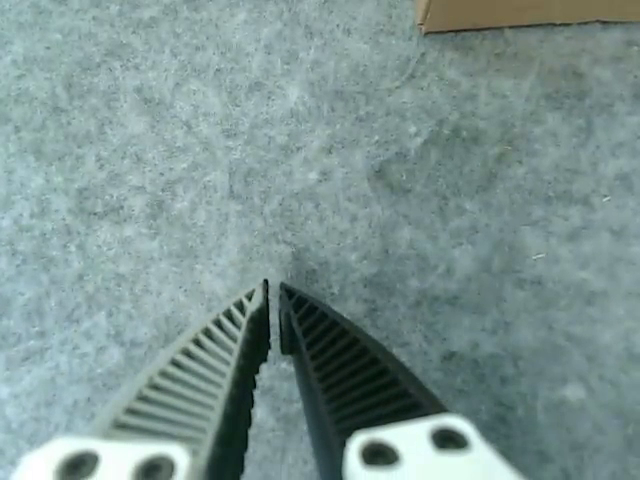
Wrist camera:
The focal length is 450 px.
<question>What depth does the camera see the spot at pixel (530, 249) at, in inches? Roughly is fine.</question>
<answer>6</answer>
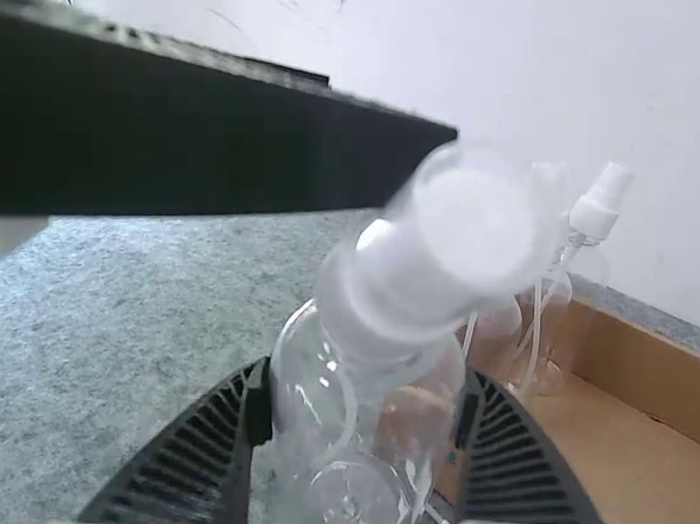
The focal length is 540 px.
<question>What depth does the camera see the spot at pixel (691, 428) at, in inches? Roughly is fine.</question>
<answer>12</answer>
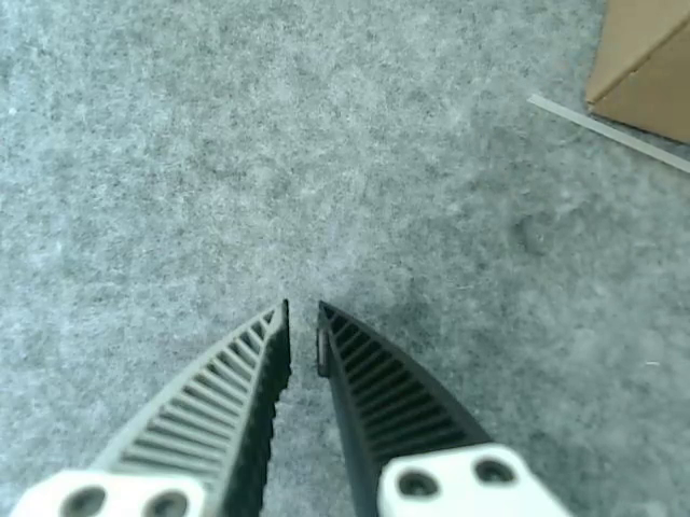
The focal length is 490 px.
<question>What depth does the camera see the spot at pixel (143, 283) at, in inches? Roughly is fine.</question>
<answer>6</answer>
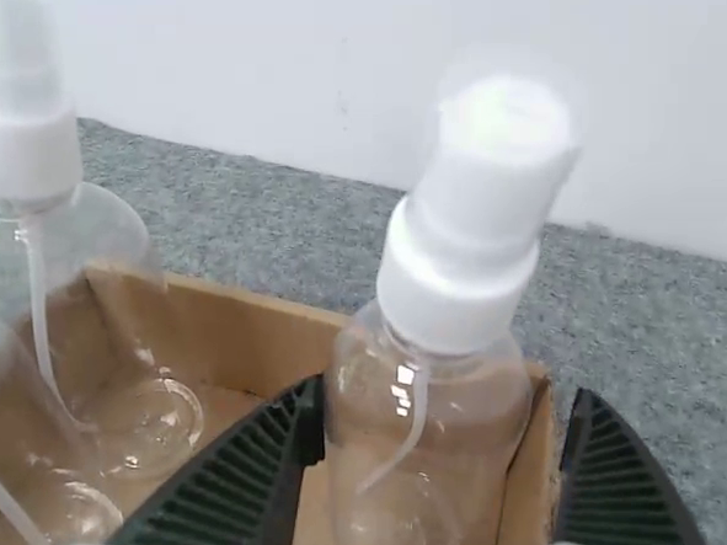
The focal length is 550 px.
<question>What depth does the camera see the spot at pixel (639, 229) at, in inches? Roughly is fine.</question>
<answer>14</answer>
